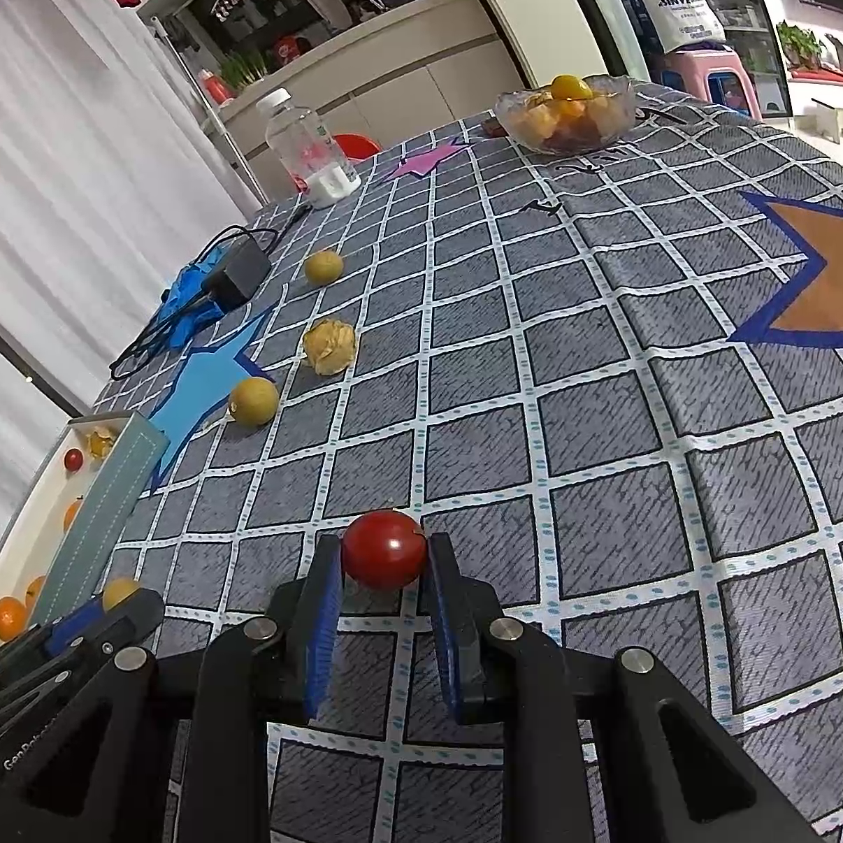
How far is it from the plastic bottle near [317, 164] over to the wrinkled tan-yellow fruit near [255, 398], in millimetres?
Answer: 360 mm
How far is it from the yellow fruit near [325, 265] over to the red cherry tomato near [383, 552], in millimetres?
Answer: 236 mm
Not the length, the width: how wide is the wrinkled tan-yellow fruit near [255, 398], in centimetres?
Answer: 2.7 cm
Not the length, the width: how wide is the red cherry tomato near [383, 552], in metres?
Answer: 0.023 m
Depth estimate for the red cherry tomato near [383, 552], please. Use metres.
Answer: 0.109 m
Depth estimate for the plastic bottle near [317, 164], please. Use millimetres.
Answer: 421 mm
